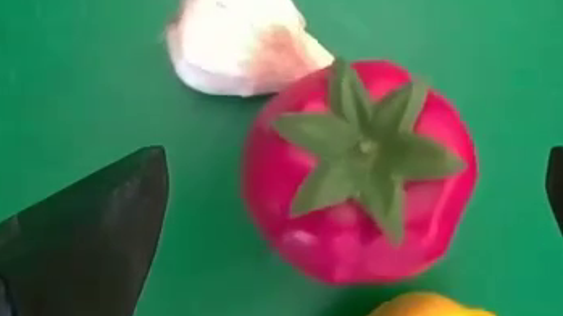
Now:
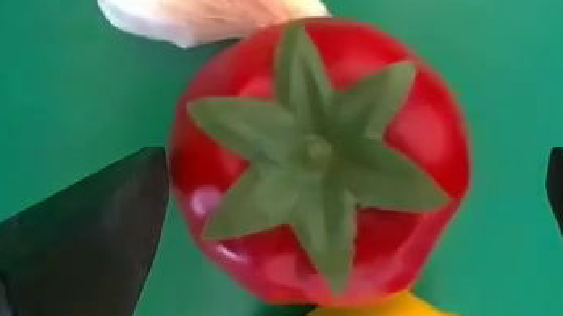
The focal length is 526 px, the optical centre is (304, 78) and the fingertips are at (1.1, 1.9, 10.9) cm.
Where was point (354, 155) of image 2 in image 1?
[393, 147]
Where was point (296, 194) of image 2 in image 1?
[354, 179]
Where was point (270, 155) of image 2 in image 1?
[334, 152]
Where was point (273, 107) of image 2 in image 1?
[331, 118]
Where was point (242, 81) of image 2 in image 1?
[304, 104]
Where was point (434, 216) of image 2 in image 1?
[457, 181]
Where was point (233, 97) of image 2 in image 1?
[300, 114]
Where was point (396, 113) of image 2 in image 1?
[419, 113]
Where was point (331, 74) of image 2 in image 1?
[369, 92]
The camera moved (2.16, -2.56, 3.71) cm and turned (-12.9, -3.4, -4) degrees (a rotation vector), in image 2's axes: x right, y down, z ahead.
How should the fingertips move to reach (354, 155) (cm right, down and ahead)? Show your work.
Match in image 1: (393, 147)
Lens distortion: small
With the camera's turn undone = (393, 147) rotated by (12.9, 3.4, 4) degrees = (424, 35)
Shift in y = 35 - 155 = -120 px
Pixels from centre = 35 - 78 = -43 px
Depth = (focal length * move down - pixels from centre * move ahead) / shift = (526 * (-2.56) - (-43) * 3.71) / (-120) = (-1346.56 - (-159.53)) / (-120) = -1187.03 / (-120) = 9.9 cm
Right of the camera = (x - centre x) * depth / focal length = (354 - 304) * 9.9 / 526 = 0.9 cm
Down from the camera = (y - centre y) * depth / focal length = (155 - 78) * 9.9 / 526 = 1.4 cm
Offset = (right, down, depth) - fingertips = (0.9, 1.4, 9.9) - (1.1, 1.9, 10.9) = (-0.2, -0.5, -1.0) cm
Is that point where the fingertips would close? yes
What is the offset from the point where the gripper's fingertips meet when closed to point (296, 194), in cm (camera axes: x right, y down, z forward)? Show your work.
Match in image 1: (354, 179)
Lens distortion: small
With the camera's turn undone = (354, 179) rotated by (12.9, 3.4, 4) degrees = (382, 64)
Shift in y = 64 - 194 = -130 px
Pixels from centre = 64 - 78 = -14 px
Depth = (focal length * move down - pixels from centre * move ahead) / shift = (526 * (-2.56) - (-14) * 3.71) / (-130) = (-1346.56 - (-51.94)) / (-130) = -1294.62 / (-130) = 10.0 cm
Right of the camera = (x - centre x) * depth / focal length = (296 - 304) * 10.0 / 526 = -0.2 cm
Down from the camera = (y - centre y) * depth / focal length = (194 - 78) * 10.0 / 526 = 2.2 cm
Offset = (right, down, depth) - fingertips = (-0.2, 2.2, 10.0) - (1.1, 1.9, 10.9) = (-1.3, 0.3, -0.9) cm
Is that point where the fingertips would close? yes
